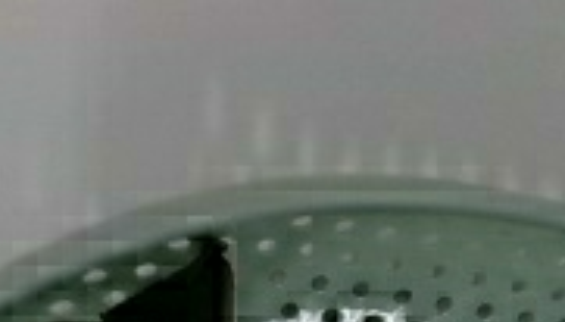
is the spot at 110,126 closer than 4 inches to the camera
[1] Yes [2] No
2
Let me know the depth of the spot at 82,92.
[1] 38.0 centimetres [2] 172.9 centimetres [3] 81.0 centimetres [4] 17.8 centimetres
4
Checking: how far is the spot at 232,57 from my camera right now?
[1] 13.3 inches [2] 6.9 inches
2
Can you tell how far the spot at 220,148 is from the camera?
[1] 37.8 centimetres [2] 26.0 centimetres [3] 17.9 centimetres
3
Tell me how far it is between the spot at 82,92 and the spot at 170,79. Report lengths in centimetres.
1.6 centimetres
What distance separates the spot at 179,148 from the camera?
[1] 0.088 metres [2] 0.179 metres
2
